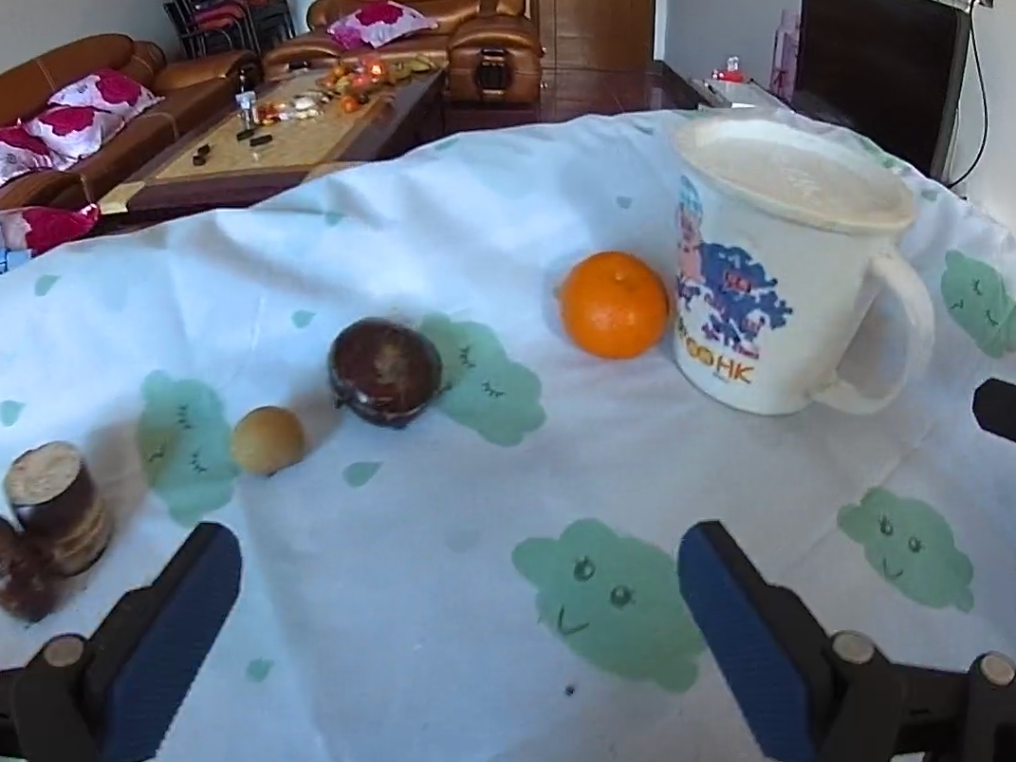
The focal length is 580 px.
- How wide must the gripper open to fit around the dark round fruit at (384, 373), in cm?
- Best guess: 4.3 cm.
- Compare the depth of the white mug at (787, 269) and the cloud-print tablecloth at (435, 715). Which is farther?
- The white mug is further away.
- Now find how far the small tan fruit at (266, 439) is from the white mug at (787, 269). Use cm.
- The distance is about 18.8 cm.
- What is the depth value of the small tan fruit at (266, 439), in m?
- I'd say 0.199 m.
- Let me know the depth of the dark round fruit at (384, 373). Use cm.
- 21.0 cm.
